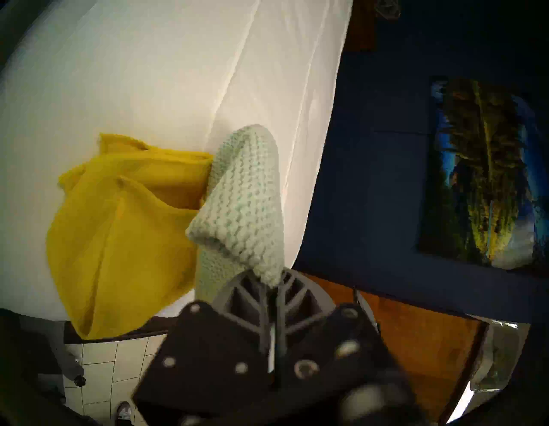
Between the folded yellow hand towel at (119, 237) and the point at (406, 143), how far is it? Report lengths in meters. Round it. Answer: I get 1.45 meters.
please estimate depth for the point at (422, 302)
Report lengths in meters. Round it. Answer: Estimated at 0.97 meters.
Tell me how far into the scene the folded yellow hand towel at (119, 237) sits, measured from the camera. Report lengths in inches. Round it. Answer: Around 5 inches.
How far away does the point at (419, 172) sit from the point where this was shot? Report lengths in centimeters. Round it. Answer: Approximately 111 centimeters.
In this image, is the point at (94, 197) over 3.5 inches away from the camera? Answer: Yes
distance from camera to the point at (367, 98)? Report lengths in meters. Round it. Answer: 1.36 meters, roughly.
